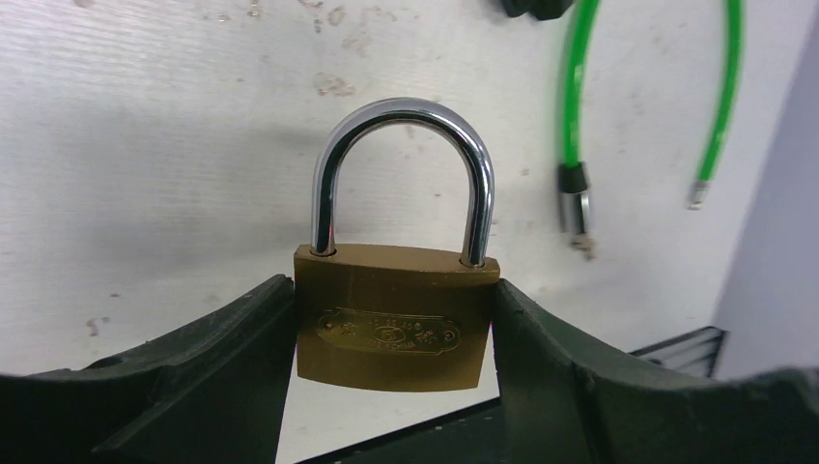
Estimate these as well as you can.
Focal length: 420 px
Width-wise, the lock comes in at 6 centimeters.
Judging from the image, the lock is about 10 centimeters long.
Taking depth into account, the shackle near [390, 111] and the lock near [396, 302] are 6 centimeters apart.
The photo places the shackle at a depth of 12 centimeters.
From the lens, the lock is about 13 centimeters away.
